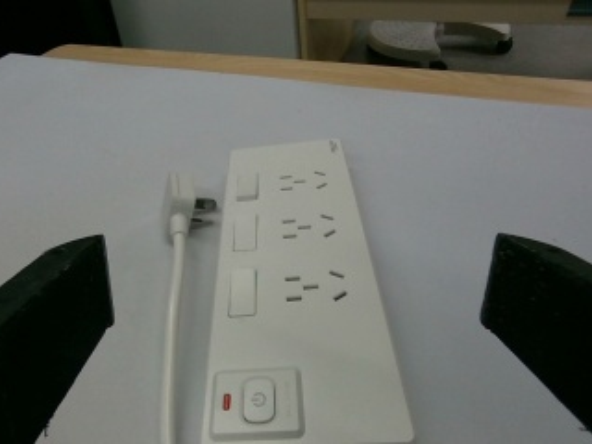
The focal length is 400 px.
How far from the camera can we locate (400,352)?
0.683ft

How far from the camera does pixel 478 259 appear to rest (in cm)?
24.8

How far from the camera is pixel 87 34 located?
1.202m

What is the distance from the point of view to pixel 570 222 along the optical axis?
0.265m

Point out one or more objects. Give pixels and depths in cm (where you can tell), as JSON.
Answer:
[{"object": "power button", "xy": [258, 402], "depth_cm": 16.6}, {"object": "small red light", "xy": [224, 402], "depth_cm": 16.7}, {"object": "plug", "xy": [185, 206], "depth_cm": 25.8}, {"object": "white cable", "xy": [172, 315]}]

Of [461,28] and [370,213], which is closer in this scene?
[370,213]

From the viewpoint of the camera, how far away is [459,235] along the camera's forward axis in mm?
262

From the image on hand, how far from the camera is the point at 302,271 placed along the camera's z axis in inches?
8.56

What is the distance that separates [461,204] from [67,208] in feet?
0.977

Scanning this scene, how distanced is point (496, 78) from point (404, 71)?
3.82 inches

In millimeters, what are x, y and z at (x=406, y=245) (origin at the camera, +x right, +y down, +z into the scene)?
(68, 15, 260)

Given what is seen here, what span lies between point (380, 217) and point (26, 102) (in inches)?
17.89

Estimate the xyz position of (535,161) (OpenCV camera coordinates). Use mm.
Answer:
(174, -44, 309)

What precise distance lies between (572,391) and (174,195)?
8.83 inches

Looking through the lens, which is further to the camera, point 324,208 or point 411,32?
point 411,32

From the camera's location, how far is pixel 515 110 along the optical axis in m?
0.361

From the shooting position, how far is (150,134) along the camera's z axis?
0.384 meters

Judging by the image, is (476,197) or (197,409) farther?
(476,197)
